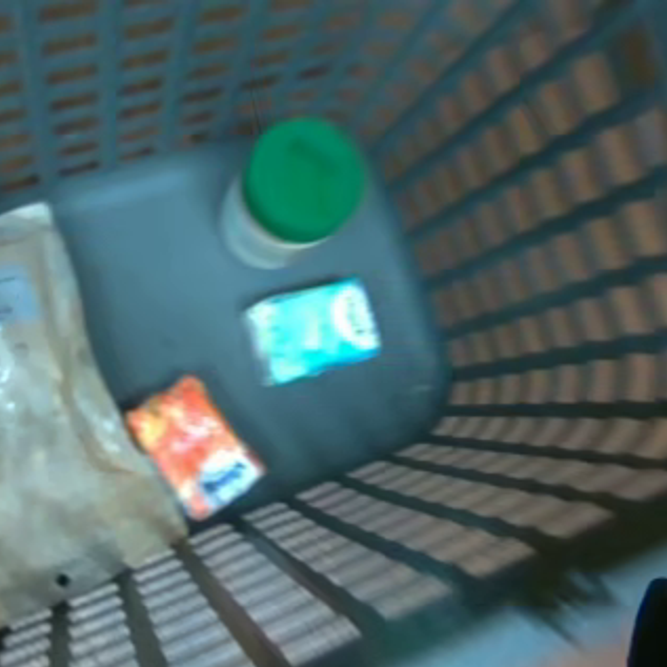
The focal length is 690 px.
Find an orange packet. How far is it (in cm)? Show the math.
Pixel: (211, 470)
Opposite edges: (158, 394), (231, 499)
Span in the image = √((231 − 158)² + (499 − 394)²) = 128 px
Physical span ≈ 7.6 cm
Distance from the camera = focal length × physical span / span in the image = 690 × 7.6 / 128 = 41.0 cm
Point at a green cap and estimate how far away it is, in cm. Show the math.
Pixel: (304, 179)
Opposite edges: (258, 223), (346, 135)
Span in the image = √((346 − 258)² + (223 − 135)²) = 124 px
Physical span ≈ 7.3 cm
Distance from the camera = focal length × physical span / span in the image = 690 × 7.3 / 124 = 40.6 cm
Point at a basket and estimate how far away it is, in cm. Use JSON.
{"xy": [617, 421], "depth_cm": 32.8}
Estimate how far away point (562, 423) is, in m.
0.359
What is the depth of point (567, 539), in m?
0.245
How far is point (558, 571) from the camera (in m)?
0.225
